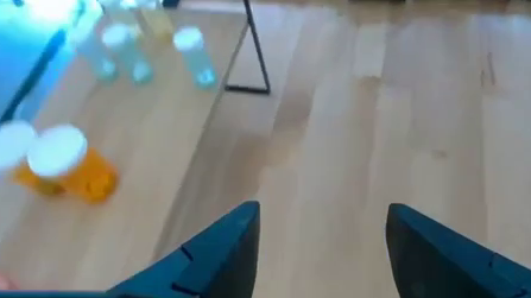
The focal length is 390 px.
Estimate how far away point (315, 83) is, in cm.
58.7
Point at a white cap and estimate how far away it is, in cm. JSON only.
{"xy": [57, 151], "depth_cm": 30.8}
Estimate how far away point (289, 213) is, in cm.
48.5
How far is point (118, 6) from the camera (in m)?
0.417
